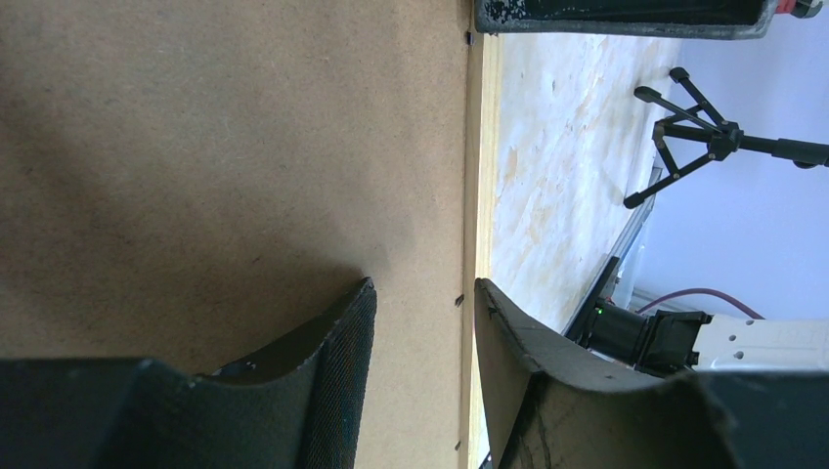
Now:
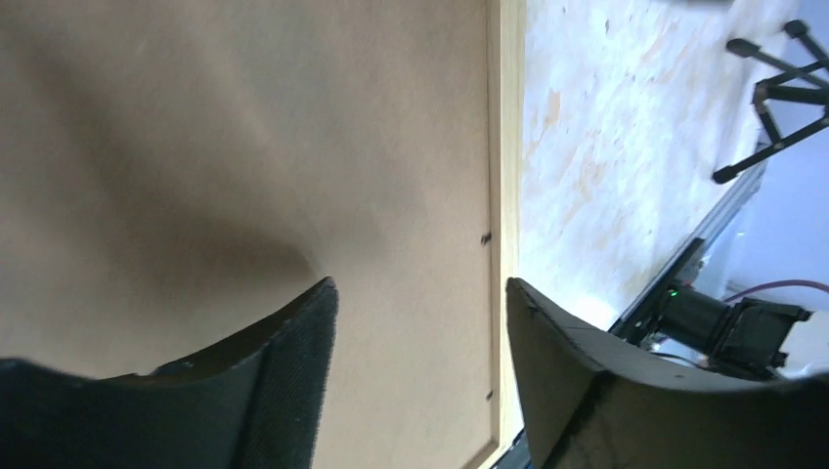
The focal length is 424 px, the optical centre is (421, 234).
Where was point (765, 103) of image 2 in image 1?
[663, 139]
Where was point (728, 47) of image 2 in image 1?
[636, 93]
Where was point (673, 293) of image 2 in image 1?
[599, 311]
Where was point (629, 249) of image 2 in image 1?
[565, 278]
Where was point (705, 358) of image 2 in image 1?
[630, 367]
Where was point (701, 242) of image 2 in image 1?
[617, 260]
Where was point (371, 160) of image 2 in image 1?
[363, 246]
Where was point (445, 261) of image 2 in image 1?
[424, 328]
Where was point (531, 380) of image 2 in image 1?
on the gripper
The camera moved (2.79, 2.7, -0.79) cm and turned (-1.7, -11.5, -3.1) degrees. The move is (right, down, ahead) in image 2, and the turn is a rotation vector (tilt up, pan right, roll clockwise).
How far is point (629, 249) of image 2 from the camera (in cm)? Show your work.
Match in image 1: (565, 278)
Lens distortion: small
Corrected for the turn = (565, 278) rotated by (1.7, 11.5, 3.1) degrees = (665, 280)
Parallax in x = 665 - 629 = 36 px
Pixels from centre = 665 - 421 = 244 px
Depth = (focal length * move right - pixels from centre * move ahead) / parallax = (424 * 2.79 - 244 * (-0.79)) / 36 = (1182.96 - (-192.76)) / 36 = 1375.72 / 36 = 38.2 cm
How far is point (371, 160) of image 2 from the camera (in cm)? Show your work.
Match in image 1: (363, 246)
Lens distortion: small
Corrected for the turn = (363, 246) rotated by (1.7, 11.5, 3.1) degrees = (448, 233)
Parallax in x = 448 - 371 = 77 px
Pixels from centre = 448 - 421 = 27 px
Depth = (focal length * move right - pixels from centre * move ahead) / parallax = (424 * 2.79 - 27 * (-0.79)) / 77 = (1182.96 - (-21.33)) / 77 = 1204.29 / 77 = 15.6 cm
